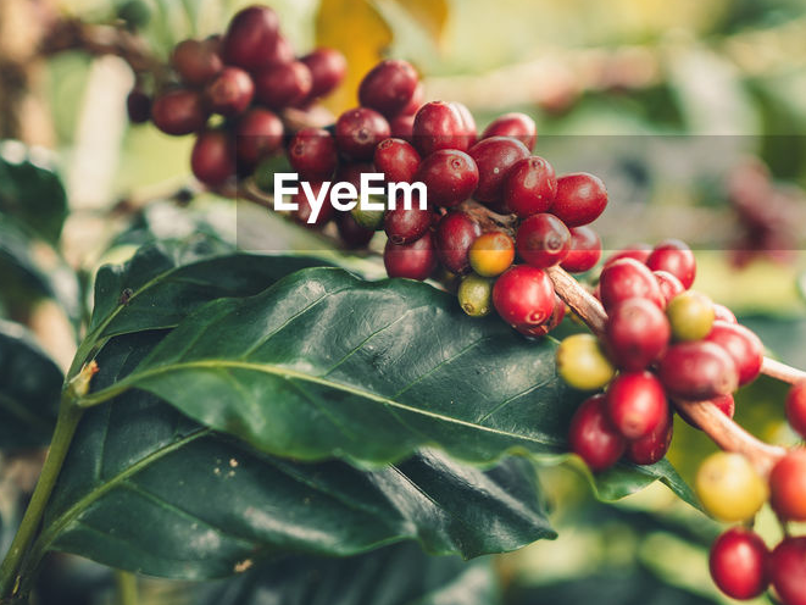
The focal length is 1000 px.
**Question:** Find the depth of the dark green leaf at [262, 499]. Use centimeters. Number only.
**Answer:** 18

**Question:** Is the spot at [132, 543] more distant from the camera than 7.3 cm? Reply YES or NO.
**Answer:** YES

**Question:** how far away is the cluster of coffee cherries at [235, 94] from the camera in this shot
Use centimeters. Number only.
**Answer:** 22

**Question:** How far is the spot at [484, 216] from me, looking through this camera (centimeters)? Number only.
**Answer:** 19

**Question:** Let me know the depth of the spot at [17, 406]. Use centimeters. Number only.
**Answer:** 24

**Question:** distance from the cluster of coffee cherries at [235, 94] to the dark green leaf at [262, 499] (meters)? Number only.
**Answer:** 0.09

